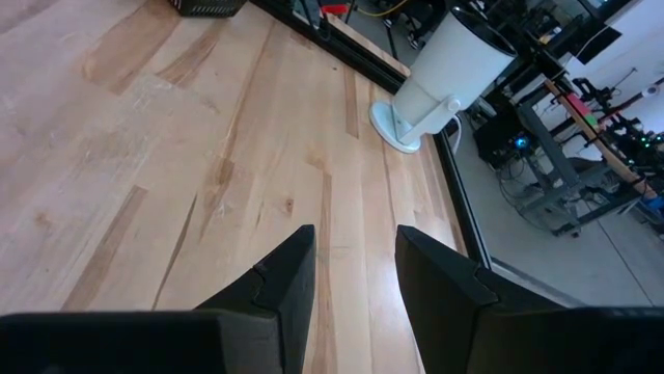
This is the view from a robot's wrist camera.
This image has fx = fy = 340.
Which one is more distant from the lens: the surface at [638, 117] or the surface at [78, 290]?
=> surface at [638, 117]
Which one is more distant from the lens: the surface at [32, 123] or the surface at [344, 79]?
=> surface at [344, 79]
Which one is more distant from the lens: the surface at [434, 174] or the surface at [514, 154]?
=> surface at [514, 154]
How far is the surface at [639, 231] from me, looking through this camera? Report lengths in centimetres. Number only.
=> 499.9
